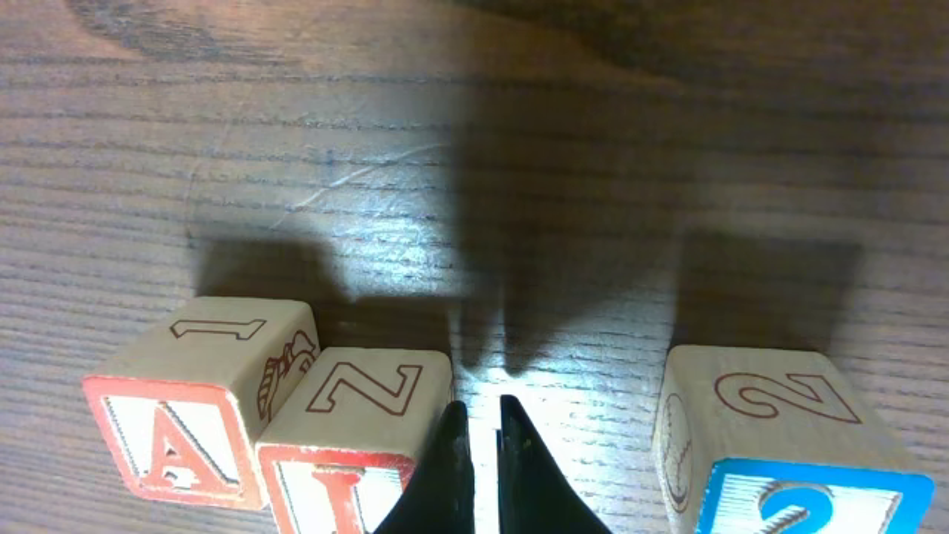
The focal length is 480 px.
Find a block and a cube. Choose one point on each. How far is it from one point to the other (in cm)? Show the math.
Block: pixel (189, 392), depth ≈ 8.0 cm
Cube: pixel (341, 444), depth ≈ 8.1 cm
Offset across the image ≈ 2.7 cm
Depth offset = 8.1 - 8.0 = 0.1 cm
Total distance = √(offset across the image² + depth offset²) = √(2.7² + 0.1²) = 2.7 cm
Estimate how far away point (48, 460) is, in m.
0.14
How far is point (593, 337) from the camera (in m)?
0.10
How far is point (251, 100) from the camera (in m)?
0.09
